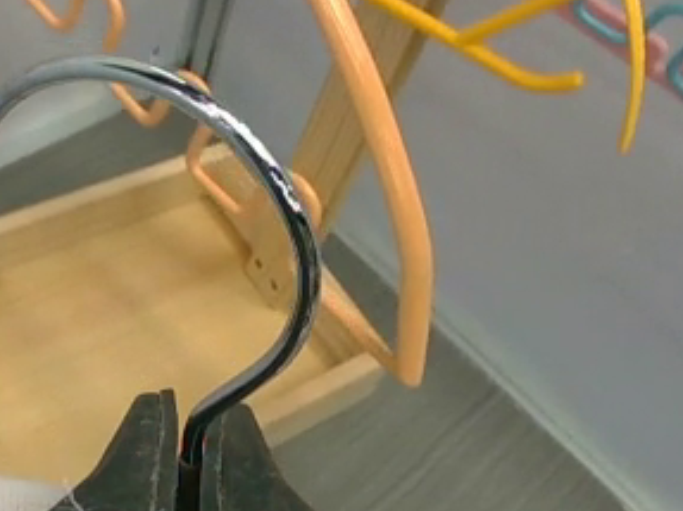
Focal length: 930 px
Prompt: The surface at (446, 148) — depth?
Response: 0.77 m.

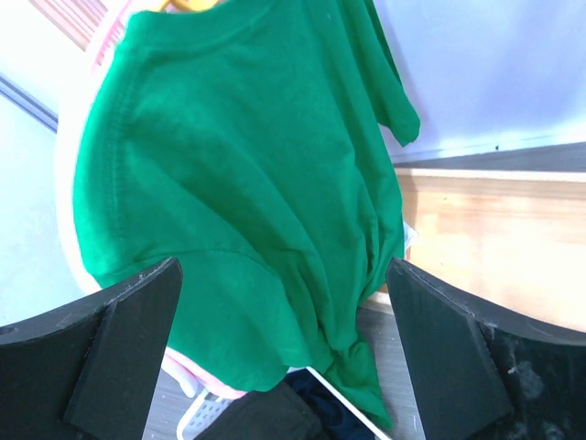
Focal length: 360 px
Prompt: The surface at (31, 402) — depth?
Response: 0.06 m.

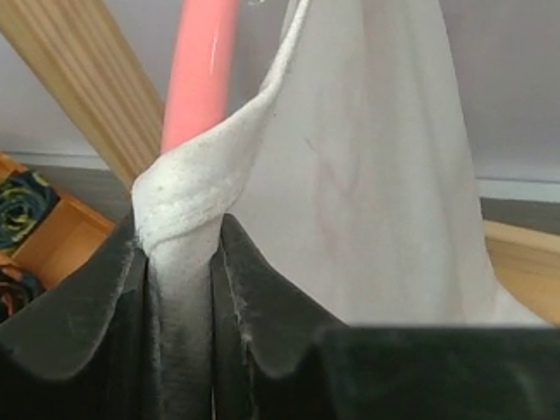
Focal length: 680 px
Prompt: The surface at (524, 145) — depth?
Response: 0.63 m.

